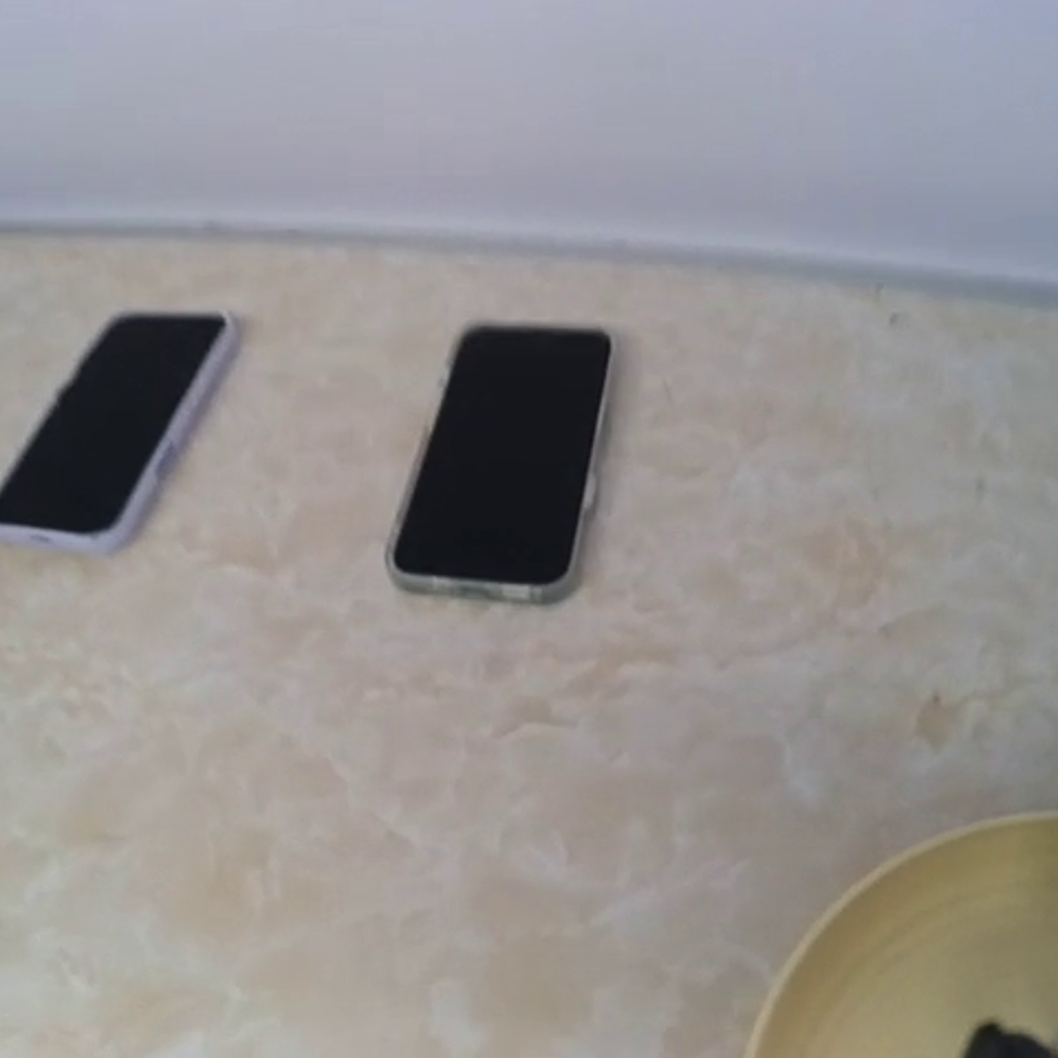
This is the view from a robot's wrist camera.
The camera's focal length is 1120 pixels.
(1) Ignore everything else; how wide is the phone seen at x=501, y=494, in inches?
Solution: Roughly 2.9 in
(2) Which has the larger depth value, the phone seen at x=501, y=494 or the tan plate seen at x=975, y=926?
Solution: The phone
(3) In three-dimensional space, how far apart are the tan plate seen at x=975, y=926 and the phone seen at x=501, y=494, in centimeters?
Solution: Roughly 23.7 cm
